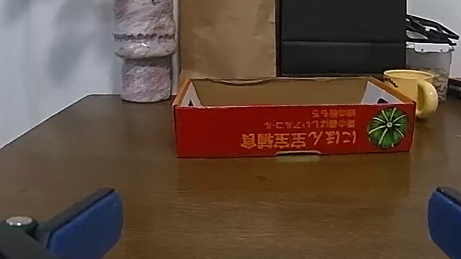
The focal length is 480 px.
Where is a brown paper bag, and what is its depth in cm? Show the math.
Pixel: (226, 24)
Opposite edges: (178, 7), (275, 7)
Size in pixels = 275 - 178 = 97 px
Physical size ≈ 20.9 cm
Distance from the camera = focal length × physical size / size in pixels = 480 × 20.9 / 97 = 103.4 cm
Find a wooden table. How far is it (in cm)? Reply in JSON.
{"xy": [280, 211], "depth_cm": 47.0}
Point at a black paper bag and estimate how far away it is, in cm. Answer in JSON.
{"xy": [342, 8], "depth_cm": 94.2}
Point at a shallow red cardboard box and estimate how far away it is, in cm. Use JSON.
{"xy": [293, 137], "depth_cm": 63.1}
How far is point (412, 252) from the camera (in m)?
0.380
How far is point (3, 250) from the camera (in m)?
0.076
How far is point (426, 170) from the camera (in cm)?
57.6
